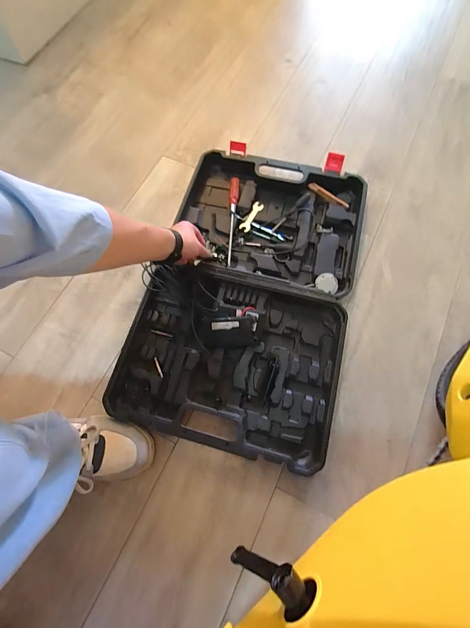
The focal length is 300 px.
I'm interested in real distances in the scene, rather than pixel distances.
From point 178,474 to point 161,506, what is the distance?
5.9 centimetres

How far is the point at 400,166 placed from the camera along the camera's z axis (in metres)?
0.752

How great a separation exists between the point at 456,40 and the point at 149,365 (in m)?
1.308

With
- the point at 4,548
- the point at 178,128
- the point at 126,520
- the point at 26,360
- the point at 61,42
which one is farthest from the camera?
the point at 61,42

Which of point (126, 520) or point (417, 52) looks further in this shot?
point (417, 52)

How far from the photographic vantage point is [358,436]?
0.556 metres

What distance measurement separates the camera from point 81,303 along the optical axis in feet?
2.179

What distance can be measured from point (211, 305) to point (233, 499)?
14.26 inches

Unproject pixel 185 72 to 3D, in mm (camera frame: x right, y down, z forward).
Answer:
(-151, -740, 907)

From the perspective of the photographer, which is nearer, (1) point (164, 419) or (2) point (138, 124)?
(1) point (164, 419)

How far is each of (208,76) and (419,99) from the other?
0.619 metres

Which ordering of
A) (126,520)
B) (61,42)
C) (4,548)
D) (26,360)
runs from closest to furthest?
(4,548)
(126,520)
(26,360)
(61,42)

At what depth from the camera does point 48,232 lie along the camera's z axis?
26.4 centimetres

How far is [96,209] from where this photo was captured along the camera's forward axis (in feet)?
1.069

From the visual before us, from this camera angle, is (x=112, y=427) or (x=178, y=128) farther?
(x=178, y=128)

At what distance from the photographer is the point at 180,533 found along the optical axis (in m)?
0.518

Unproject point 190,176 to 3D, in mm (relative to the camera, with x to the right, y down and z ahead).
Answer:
(-119, -365, 785)

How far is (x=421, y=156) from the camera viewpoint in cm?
76.2

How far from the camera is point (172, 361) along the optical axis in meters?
0.602

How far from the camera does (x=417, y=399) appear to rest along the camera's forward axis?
0.563 meters

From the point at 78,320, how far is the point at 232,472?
45.4cm

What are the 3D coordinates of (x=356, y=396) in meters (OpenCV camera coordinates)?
(0.237, 0.161, 0.577)

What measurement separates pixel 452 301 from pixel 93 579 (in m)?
0.872
